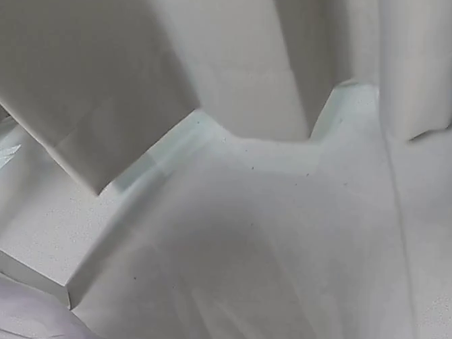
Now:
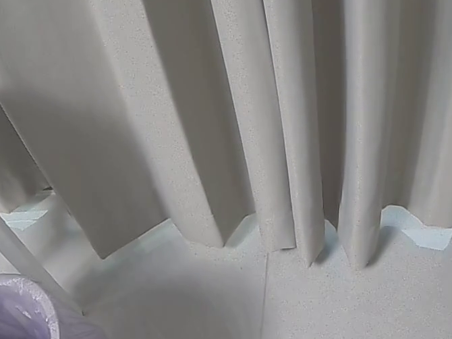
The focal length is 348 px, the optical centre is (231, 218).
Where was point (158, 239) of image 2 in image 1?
[187, 144]
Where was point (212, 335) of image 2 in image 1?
[319, 316]
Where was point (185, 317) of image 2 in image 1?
[258, 283]
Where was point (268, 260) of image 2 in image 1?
[395, 159]
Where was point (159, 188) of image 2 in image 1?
[178, 50]
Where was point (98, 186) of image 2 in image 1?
[58, 57]
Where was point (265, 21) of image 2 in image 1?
out of view
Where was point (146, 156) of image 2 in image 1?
out of view
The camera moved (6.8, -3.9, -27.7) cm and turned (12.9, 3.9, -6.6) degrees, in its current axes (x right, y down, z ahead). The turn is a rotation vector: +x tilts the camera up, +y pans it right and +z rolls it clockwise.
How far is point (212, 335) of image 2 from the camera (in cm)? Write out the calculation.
Match in image 1: (319, 316)
Lens distortion: small
With the camera's turn undone = (319, 316) rotated by (-12.9, -3.9, 6.6) degrees = (284, 415)
Parallax in y = 415 − 335 = 80 px
Pixels from centre = 415 − 218 = 197 px
Depth = (focal length × move down − pixels from centre × move ahead) ÷ parallax = (348 × (-3.9) − 197 × (-27.7)) ÷ 80 = (-1357.2 − (-5456.9)) ÷ 80 = 4099.7 ÷ 80 = 51.2 cm
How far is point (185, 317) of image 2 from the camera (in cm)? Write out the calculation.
Match in image 1: (258, 283)
Lens distortion: small
With the camera's turn undone = (258, 283) rotated by (-12.9, -3.9, 6.6) degrees = (222, 370)
Parallax in y = 370 − 317 = 53 px
Pixels from centre = 370 − 218 = 152 px
Depth = (focal length × move down − pixels from centre × move ahead) ÷ parallax = (348 × (-3.9) − 152 × (-27.7)) ÷ 53 = (-1357.2 − (-4210.4)) ÷ 53 = 2853.2 ÷ 53 = 53.8 cm
